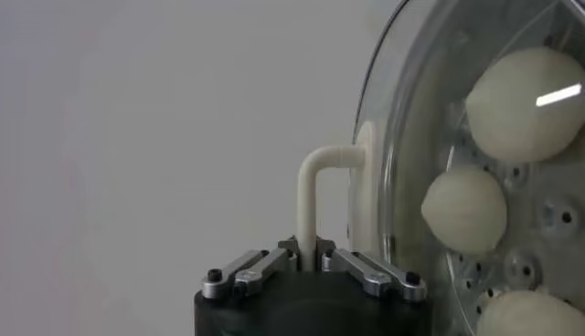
Query: Has point (x=183, y=229) got more than 300 millimetres of space between it and the camera?
Result: yes
Query: What's the depth of point (x=48, y=296) in this frame?
Result: approximately 491 millimetres
Query: distance from camera to point (x=236, y=26)?
Result: approximately 545 millimetres
